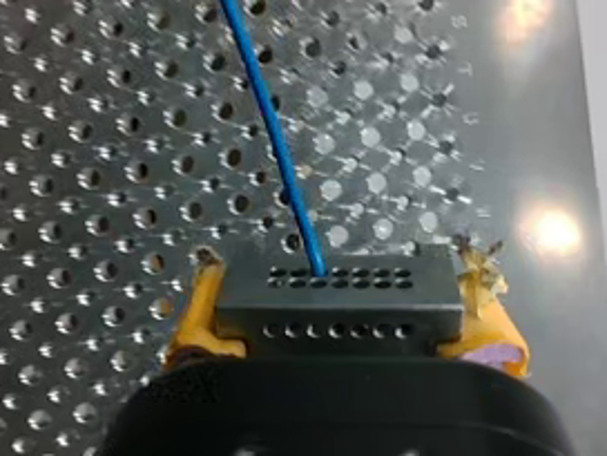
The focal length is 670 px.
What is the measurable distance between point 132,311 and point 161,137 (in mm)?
77

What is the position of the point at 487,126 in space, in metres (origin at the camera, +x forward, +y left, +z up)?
(0.296, -0.082, 0.045)

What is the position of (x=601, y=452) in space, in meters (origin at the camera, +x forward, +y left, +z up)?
(0.299, -0.137, -0.103)

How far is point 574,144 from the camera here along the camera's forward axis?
0.30m

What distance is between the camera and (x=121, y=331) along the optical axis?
29.7 centimetres

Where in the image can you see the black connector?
[335,302]

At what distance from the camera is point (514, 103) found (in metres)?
0.29

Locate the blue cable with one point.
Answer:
(271, 119)

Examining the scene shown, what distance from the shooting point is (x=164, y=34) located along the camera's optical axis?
0.30 meters

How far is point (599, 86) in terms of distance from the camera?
0.995 ft

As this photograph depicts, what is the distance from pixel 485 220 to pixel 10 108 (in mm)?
215

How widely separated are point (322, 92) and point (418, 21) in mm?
52

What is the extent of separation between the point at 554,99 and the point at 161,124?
0.569 ft

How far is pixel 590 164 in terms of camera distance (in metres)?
0.30

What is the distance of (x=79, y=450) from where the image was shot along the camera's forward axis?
30.1 centimetres

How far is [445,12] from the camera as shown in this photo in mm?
294
